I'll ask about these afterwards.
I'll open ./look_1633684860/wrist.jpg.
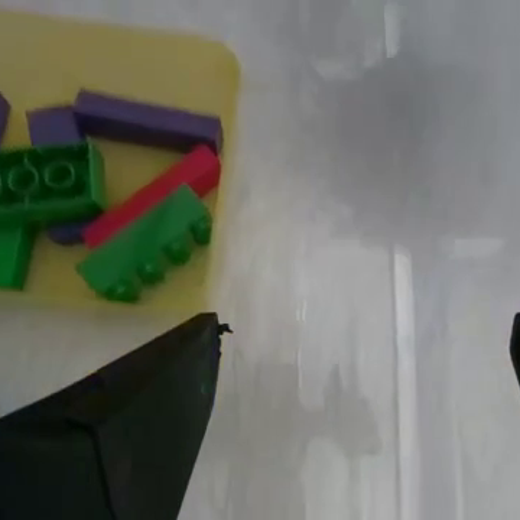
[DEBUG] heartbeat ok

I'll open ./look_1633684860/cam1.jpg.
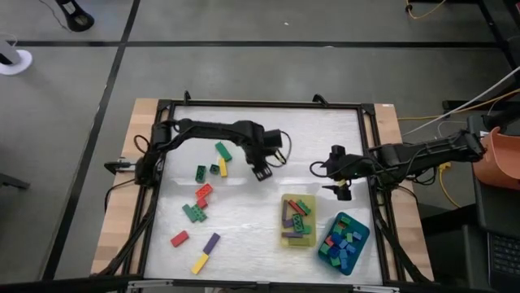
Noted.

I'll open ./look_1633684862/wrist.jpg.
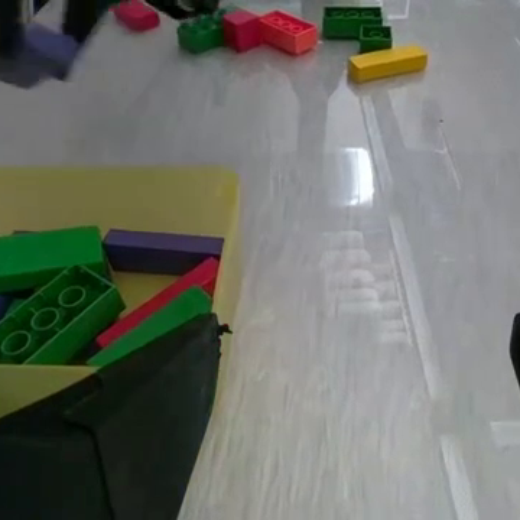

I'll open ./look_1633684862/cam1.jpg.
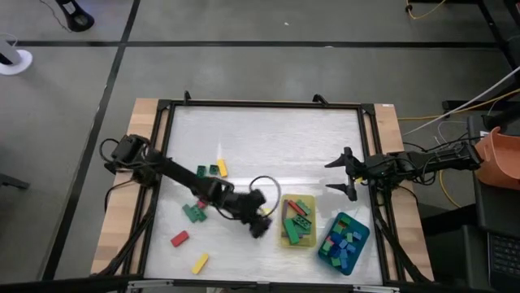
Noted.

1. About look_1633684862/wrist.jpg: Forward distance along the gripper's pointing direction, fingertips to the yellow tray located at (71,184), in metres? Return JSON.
{"result_m": 0.177}
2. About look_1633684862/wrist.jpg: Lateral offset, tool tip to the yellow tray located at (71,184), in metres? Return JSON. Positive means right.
{"right_m": -0.152}
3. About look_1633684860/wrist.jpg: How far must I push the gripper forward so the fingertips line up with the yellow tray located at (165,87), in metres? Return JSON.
{"result_m": 0.208}
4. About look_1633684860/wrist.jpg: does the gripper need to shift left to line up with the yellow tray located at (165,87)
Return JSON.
{"result": true}
